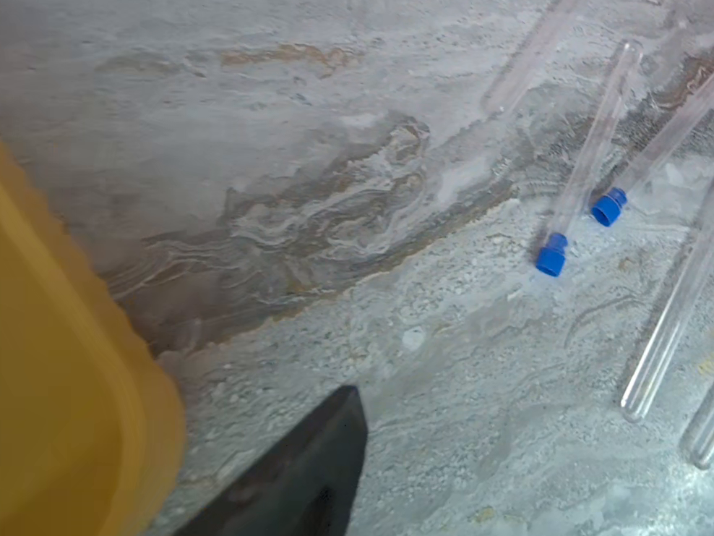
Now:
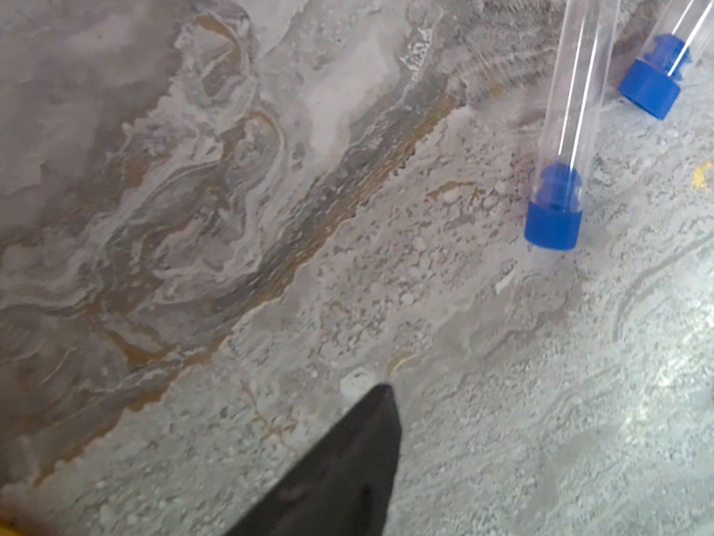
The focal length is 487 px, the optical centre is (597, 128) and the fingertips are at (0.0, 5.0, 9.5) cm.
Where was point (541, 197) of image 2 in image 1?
[548, 246]
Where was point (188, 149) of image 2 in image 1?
[375, 181]
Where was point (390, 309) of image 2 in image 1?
[447, 295]
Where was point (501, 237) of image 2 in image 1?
[517, 269]
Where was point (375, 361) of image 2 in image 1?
[428, 324]
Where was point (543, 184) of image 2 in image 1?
[550, 241]
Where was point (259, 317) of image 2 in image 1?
[374, 280]
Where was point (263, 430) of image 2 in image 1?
[346, 353]
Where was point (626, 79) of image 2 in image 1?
[597, 204]
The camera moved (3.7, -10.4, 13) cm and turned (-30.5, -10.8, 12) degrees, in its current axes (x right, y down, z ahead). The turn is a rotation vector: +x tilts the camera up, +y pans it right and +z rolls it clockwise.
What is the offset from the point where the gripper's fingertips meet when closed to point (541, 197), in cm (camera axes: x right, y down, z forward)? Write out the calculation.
In image 1: (548, 246)
Lens distortion: small
Corrected for the turn = (548, 246) rotated by (30.5, 10.8, -12) degrees = (640, -21)
Shift in y = -21 - 197 = -218 px
Pixels from centre = -21 - 128 = -149 px
Depth = (focal length * move down - pixels from centre * move ahead) / shift = (487 * (-10.4) - (-149) * 13) / (-218) = (-5064.8 - (-1937)) / (-218) = -3127.8 / (-218) = 14.3 cm
Right of the camera = (x - centre x) * depth / focal length = (541 - 597) * 14.3 / 487 = -1.6 cm
Down from the camera = (y - centre y) * depth / focal length = (197 - 128) * 14.3 / 487 = 2.0 cm
From the fingertips = (right, down, depth) - fingertips = (-1.6, 2.0, 14.3) - (0.0, 5.0, 9.5) = (-1.6, -3.0, 4.8) cm
Between the fingers? no
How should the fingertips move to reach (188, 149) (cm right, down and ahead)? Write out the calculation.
In image 1: (375, 181)
Lens distortion: small
Corrected for the turn = (375, 181) rotated by (30.5, 10.8, -12) degrees = (457, -47)
Shift in x = 457 - 188 = 269 px
Pixels from centre = 457 - 597 = -140 px
Depth = (focal length * move right - pixels from centre * move ahead) / shift = (487 * 3.7 - (-140) * 13) / 269 = (1801.9 - (-1820)) / 269 = 3621.9 / 269 = 13.5 cm
Right of the camera = (x - centre x) * depth / focal length = (188 - 597) * 13.5 / 487 = -11.3 cm
Down from the camera = (y - centre y) * depth / focal length = (149 - 128) * 13.5 / 487 = 0.6 cm
From the fingertips = (right, down, depth) - fingertips = (-11.3, 0.6, 13.5) - (0.0, 5.0, 9.5) = (-11.3, -4.4, 4.0) cm
Between the fingers? no
